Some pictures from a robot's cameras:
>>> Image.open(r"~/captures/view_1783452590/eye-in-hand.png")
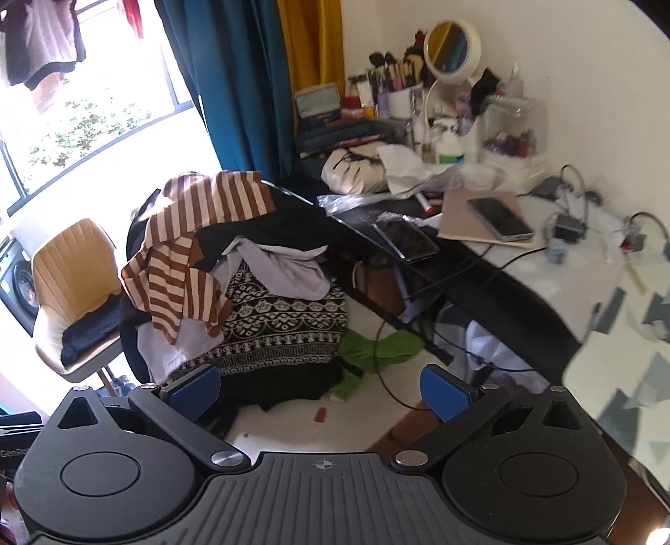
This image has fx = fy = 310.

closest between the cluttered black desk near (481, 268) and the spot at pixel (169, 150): the cluttered black desk near (481, 268)
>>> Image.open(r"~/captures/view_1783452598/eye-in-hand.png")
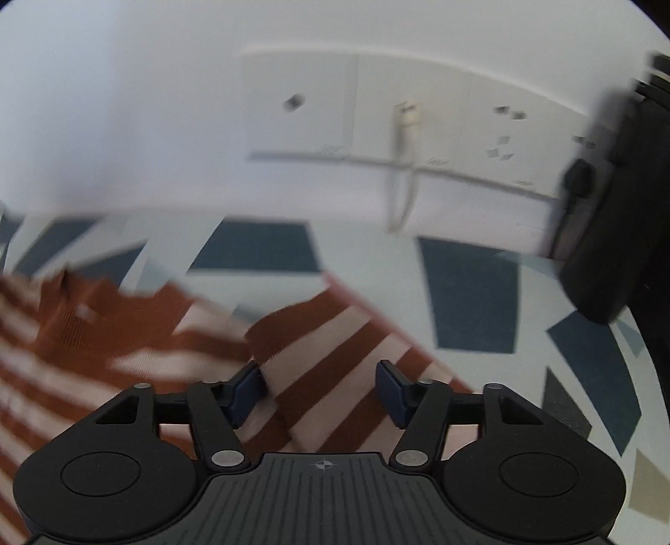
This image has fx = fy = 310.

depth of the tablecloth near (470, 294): 22.4 centimeters
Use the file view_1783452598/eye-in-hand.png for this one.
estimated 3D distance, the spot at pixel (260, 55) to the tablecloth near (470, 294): 24.7 centimeters
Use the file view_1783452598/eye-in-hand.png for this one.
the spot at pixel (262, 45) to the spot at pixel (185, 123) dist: 9.9 centimeters
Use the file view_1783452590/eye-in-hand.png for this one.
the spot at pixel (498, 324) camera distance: 43.9 centimeters
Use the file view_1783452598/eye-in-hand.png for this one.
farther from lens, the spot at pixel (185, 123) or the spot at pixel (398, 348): the spot at pixel (185, 123)
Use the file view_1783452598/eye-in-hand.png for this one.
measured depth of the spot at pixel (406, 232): 27.7 centimeters
